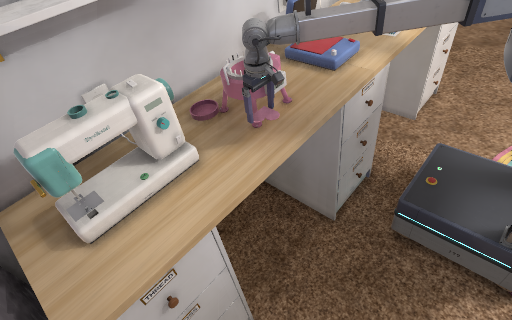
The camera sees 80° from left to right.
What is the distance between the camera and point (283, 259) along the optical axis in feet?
5.004

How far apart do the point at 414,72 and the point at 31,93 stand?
2.009 metres

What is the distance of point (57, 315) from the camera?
0.649 m

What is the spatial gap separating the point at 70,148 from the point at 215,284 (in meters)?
0.576

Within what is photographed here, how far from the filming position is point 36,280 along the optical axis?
0.718 meters

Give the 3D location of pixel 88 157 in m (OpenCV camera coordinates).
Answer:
(-0.572, -0.009, 1.034)

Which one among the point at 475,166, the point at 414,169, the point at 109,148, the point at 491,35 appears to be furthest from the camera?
the point at 491,35

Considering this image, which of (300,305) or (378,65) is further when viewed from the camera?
(300,305)

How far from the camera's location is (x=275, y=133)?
98.6 cm

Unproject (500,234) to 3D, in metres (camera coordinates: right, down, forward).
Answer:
(0.963, 0.294, 1.193)

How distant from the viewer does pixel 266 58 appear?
0.758m

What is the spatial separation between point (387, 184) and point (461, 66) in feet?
5.047

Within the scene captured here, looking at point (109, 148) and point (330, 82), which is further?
point (330, 82)

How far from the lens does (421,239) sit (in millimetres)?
1423

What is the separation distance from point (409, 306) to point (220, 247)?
0.935 m

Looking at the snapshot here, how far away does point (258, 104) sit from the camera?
112.1 centimetres

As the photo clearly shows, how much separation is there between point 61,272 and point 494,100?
8.871 ft

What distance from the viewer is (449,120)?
6.846 ft

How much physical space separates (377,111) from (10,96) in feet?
4.597

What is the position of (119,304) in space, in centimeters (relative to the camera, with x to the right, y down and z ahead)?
(-29.2, 30.9, 64.7)

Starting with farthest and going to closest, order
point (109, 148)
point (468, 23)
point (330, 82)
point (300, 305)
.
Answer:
point (300, 305)
point (330, 82)
point (109, 148)
point (468, 23)

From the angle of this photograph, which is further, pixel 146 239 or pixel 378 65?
pixel 378 65

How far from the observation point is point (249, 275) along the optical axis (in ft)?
4.888
